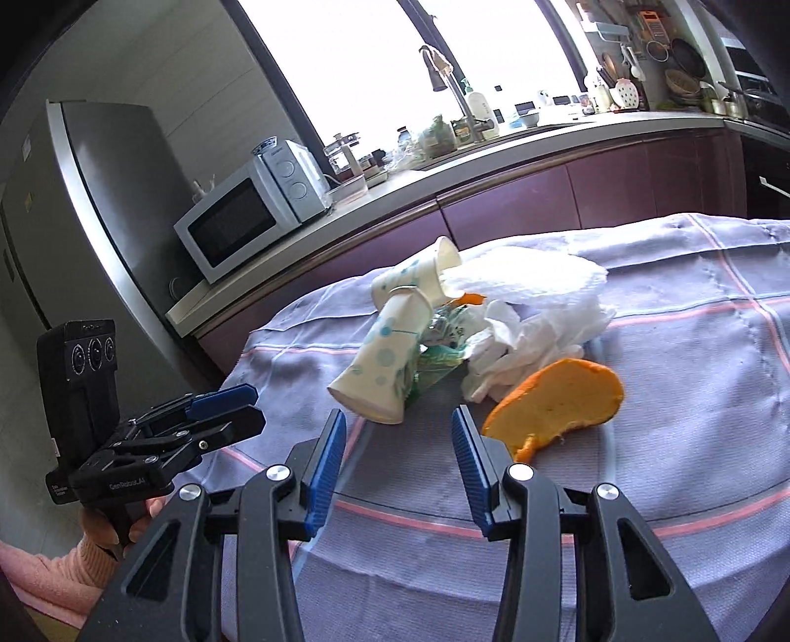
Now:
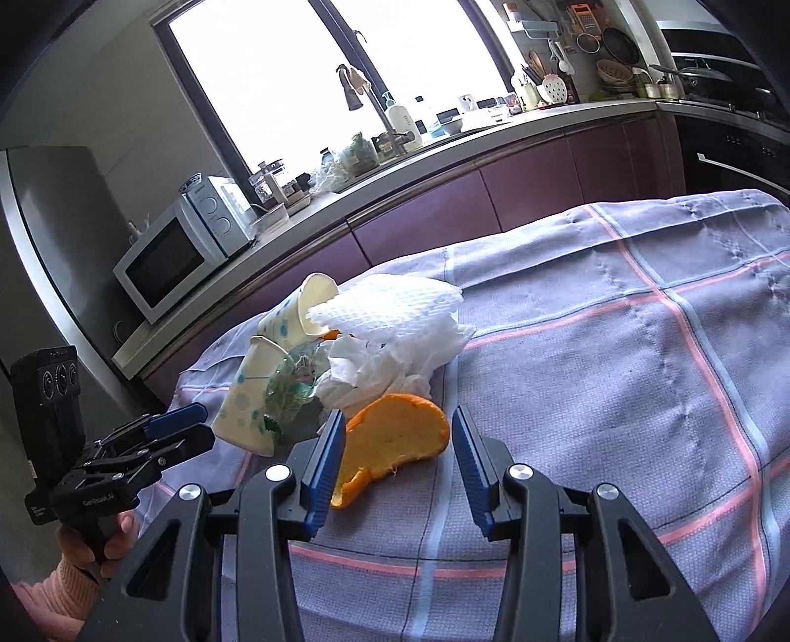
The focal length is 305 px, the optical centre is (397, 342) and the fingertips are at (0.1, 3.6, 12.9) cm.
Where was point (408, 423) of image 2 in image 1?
[579, 390]
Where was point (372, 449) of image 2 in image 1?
[533, 417]
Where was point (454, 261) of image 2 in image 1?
[575, 246]
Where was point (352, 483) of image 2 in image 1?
[525, 449]
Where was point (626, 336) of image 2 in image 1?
[735, 333]
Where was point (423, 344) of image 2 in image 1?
[573, 318]
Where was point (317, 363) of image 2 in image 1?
[461, 325]
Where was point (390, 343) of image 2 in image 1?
[544, 313]
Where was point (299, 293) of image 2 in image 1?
[435, 253]
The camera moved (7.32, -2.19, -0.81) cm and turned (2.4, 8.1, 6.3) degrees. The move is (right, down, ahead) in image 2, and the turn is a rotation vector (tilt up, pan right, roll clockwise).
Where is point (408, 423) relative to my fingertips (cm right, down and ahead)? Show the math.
Match in image 1: (579, 390)
Lens distortion: too large to triangulate
Depth by eye ≈ 15.3 cm
Right of the camera = (x - centre x) × depth / focal length = (408 - 397) × 15.3 / 305 = 0.6 cm
Down from the camera = (y - centre y) × depth / focal length = (423 - 342) × 15.3 / 305 = 4.1 cm
Offset = (right, down, depth) - fingertips = (0.6, 4.1, 15.3) - (0.1, 3.6, 12.9) = (0.5, 0.5, 2.4) cm
Is that point where the fingertips would close? no
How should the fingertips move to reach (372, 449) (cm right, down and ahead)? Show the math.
Match in image 1: (533, 417)
Lens distortion: too large to triangulate
Depth by eye ≈ 15.7 cm
Right of the camera ≈ -1.4 cm
Down from the camera ≈ 5.8 cm
Offset = (right, down, depth) - fingertips = (-1.4, 5.8, 15.7) - (0.1, 3.6, 12.9) = (-1.5, 2.2, 2.8) cm
Is that point where the fingertips would close? no
